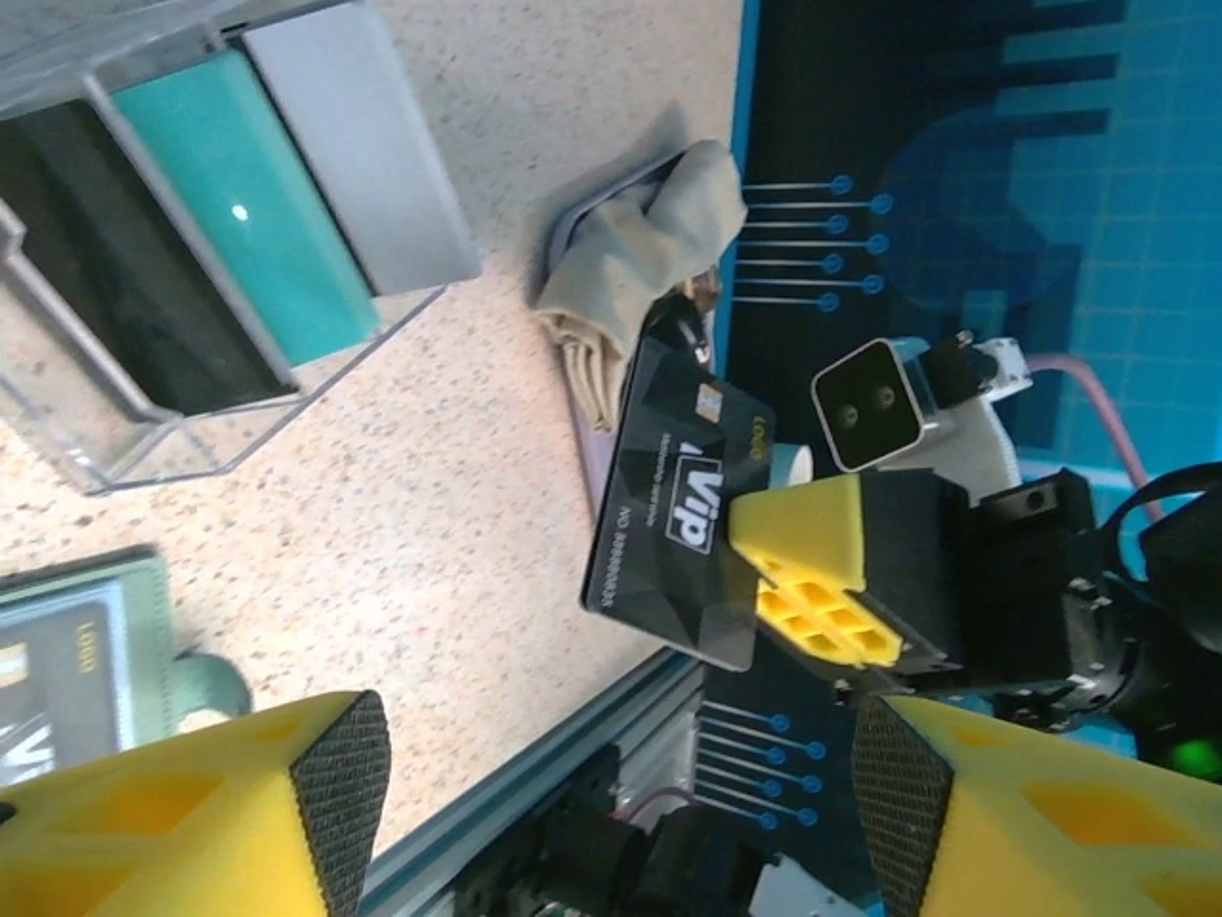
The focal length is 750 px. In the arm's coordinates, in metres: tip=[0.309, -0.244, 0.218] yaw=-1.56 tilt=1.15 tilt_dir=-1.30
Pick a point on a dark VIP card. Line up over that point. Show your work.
Dark VIP card: at (673, 512)
Spot straight below the gripper: left of the picture
Offset right in the picture ≈ 0.108 m
Offset up in the picture ≈ -0.007 m
Picture right, in the arm's axes = (cos(yaw), sin(yaw)) = (cos(-1.56), sin(-1.56)) = (0.011, -1.000)
Picture up, in the arm's axes = (-sin(yaw), cos(yaw)) = (1.000, 0.011)
Move = offset right * picture right + offset up * picture up = 0.108 * (0.011, -1.000) + (-0.007) * (1.000, 0.011) = (-0.006, -0.108) m
Target = tip + move = (0.309, -0.244) + (-0.006, -0.108) = (0.303, -0.352) m
Length of the move = sqrt((-0.006)^2 + (-0.108)^2) = 0.108 m
Already lined up (within 0.02 m)? 0.108 >= 0.02, so no
